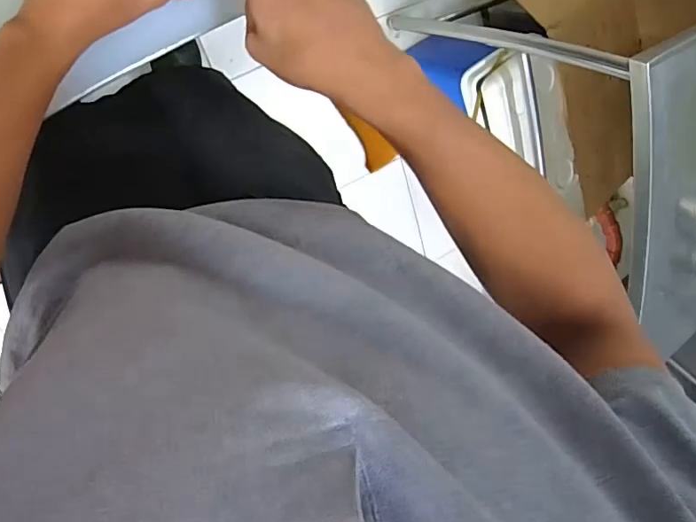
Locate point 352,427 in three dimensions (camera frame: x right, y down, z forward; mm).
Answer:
(3, 58, 186)

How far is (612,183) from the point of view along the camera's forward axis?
1.49 m

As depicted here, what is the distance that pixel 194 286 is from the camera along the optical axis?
0.26 metres

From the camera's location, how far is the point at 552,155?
130.3 centimetres

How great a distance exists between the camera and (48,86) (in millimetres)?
265

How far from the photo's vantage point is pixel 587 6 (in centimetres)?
118.7

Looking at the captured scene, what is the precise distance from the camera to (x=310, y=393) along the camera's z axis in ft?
0.62

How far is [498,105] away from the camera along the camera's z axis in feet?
3.74

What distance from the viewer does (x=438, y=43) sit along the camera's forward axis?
1.36m

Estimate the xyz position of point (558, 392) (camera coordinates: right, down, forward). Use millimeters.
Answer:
(98, 58, 230)

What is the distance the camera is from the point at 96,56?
13.62 inches
